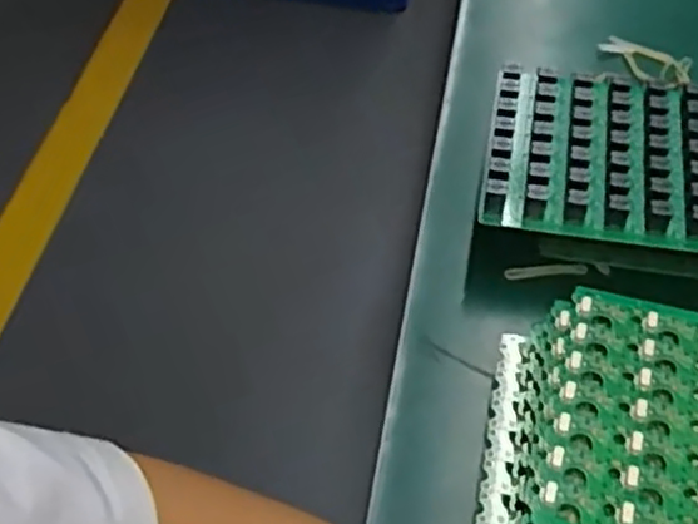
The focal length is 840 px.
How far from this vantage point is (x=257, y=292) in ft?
6.295

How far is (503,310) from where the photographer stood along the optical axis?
47.3 cm

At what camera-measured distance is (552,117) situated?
467 millimetres

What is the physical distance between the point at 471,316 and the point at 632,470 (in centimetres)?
15.1

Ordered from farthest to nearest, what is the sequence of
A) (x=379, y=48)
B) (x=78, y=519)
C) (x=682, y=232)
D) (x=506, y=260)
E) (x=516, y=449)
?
(x=379, y=48) → (x=506, y=260) → (x=682, y=232) → (x=516, y=449) → (x=78, y=519)

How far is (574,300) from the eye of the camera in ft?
1.298

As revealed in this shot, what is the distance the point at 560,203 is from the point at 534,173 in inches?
0.84

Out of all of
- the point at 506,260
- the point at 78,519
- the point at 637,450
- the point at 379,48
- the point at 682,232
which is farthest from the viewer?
the point at 379,48

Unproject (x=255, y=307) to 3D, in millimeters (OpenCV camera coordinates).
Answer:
(-213, 105, 1917)

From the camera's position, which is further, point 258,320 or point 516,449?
point 258,320

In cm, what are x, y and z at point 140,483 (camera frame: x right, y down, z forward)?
(-8.7, 9.2, 35.1)

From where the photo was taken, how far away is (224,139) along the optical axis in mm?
1911

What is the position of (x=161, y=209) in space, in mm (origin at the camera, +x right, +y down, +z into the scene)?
(-422, -117, 1909)

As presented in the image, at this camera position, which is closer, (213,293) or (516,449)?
(516,449)

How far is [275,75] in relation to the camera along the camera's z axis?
6.199 ft

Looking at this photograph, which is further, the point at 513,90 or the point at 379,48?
the point at 379,48

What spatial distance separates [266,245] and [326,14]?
525 millimetres

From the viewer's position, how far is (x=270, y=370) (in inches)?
74.74

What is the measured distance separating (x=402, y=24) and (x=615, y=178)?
1.385m

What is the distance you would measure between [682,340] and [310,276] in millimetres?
1552

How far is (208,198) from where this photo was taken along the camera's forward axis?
75.38 inches

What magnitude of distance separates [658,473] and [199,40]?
1.691 metres

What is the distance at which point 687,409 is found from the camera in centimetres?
35.9
